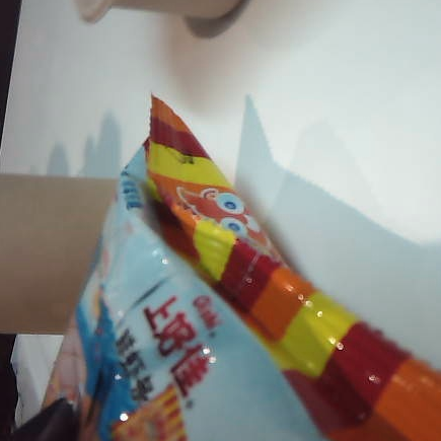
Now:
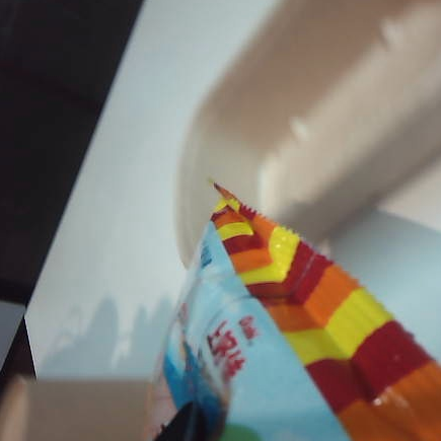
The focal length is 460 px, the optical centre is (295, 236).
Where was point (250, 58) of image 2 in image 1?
out of view
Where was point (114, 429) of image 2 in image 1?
[3, 224]
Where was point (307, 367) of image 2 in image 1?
moved
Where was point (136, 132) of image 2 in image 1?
out of view
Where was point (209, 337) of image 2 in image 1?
on the gripper
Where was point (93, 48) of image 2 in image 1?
out of view
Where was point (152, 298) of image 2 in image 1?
[88, 127]
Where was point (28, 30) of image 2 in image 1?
out of view
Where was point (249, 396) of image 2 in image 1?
moved
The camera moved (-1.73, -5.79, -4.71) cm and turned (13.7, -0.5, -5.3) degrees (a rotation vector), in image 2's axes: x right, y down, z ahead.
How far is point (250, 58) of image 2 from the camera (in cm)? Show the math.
In image 1: out of view, so can't triangulate
Depth by eye ≈ 23.8 cm
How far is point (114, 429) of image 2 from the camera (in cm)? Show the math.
In image 1: (3, 224)
Lens distortion: small
Without the rotation = (3, 224) rotated by (-13.7, 0.5, 5.3) degrees = (1, 308)
Parallax in y = 308 − 429 = -121 px
Pixels from centre = 308 − 236 = 72 px
Depth = (focal length × move down − pixels from centre × move ahead) ÷ parallax = (460 × (-5.79) − 72 × (-4.71)) ÷ (-121) = (-2663.4 − (-339.12)) ÷ (-121) = -2324.28 ÷ (-121) = 19.2 cm
